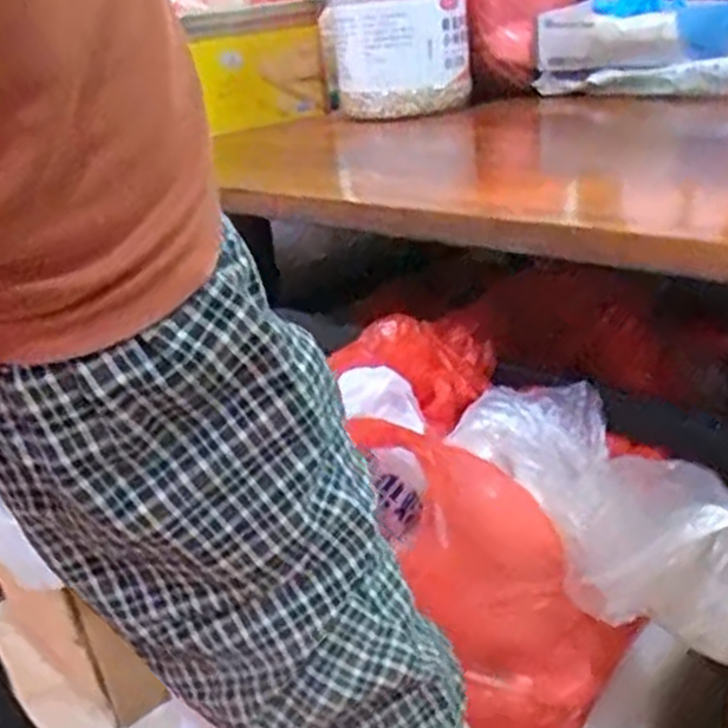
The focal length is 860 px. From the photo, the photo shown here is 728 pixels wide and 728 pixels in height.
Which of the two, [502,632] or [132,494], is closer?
[132,494]

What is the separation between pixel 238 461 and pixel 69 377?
0.060 metres

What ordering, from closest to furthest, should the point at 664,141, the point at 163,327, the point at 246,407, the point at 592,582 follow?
1. the point at 163,327
2. the point at 246,407
3. the point at 592,582
4. the point at 664,141

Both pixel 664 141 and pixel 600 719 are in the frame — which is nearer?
pixel 600 719

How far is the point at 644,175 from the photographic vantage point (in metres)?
0.867

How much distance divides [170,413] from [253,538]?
5.7 centimetres

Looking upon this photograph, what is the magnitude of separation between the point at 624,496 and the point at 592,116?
0.555 meters

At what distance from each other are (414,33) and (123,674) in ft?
2.808

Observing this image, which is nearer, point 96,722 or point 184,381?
point 184,381

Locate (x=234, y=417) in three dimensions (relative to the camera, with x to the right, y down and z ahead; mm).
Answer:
(-41, 17, 272)

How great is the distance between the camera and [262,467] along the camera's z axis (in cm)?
28.2

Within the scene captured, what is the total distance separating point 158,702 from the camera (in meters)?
1.152

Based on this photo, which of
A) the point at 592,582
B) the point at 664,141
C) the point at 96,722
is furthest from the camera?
the point at 96,722

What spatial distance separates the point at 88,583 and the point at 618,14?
77.8 cm

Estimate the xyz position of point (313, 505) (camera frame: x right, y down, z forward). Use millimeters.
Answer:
(-17, 49, 300)

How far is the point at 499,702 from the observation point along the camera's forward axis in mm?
532

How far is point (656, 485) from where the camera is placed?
440 millimetres

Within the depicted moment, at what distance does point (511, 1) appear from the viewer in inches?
35.97

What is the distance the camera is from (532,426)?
515 millimetres

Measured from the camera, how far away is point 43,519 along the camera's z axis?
0.287 meters

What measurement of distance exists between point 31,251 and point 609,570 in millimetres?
701

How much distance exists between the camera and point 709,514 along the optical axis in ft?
1.310

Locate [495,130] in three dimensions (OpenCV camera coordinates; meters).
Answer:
(0.143, -0.252, 0.938)
